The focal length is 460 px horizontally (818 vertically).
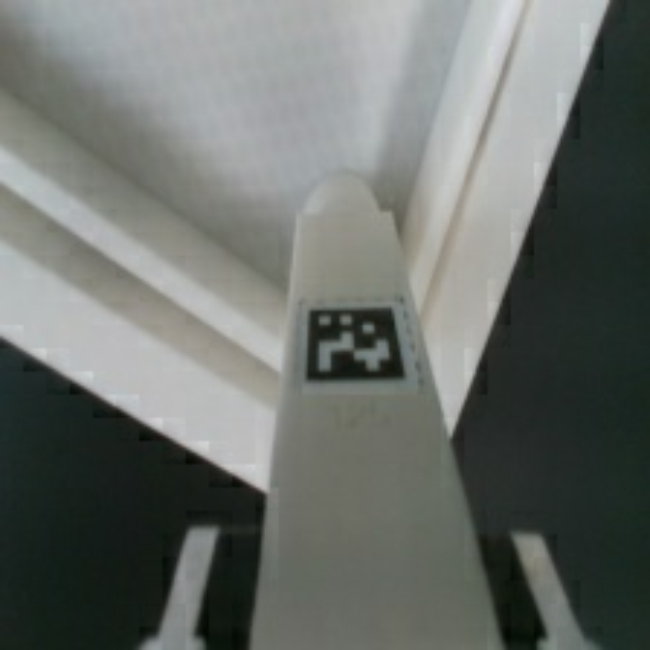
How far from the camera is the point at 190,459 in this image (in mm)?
203

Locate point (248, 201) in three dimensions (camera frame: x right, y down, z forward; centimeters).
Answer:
(-3.1, -2.5, 17.2)

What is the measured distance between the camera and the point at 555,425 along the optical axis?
0.200 meters

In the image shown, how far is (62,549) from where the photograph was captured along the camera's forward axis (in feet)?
0.709

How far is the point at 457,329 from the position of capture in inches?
6.22

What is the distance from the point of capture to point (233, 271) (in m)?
0.171

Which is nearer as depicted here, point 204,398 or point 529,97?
point 529,97

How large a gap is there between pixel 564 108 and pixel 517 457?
0.313 ft

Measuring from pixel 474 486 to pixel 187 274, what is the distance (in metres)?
0.135

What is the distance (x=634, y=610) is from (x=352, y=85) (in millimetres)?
201

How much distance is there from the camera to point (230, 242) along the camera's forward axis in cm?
17.6

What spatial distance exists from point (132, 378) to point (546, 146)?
14.4 centimetres

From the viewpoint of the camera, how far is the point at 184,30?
15.8 cm

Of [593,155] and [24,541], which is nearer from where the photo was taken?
[593,155]

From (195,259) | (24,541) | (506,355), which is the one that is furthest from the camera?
(24,541)

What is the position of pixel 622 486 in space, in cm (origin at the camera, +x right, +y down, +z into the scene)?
(13.3, 4.2, 20.8)

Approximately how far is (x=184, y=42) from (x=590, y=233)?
157 mm

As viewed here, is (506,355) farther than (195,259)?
Yes

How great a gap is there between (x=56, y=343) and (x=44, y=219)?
2.7cm

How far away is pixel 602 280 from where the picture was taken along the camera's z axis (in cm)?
18.4

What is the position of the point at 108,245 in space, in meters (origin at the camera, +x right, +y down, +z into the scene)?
(-0.074, -0.014, 0.153)

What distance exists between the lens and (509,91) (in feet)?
0.458

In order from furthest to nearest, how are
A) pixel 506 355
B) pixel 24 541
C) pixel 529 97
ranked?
1. pixel 24 541
2. pixel 506 355
3. pixel 529 97
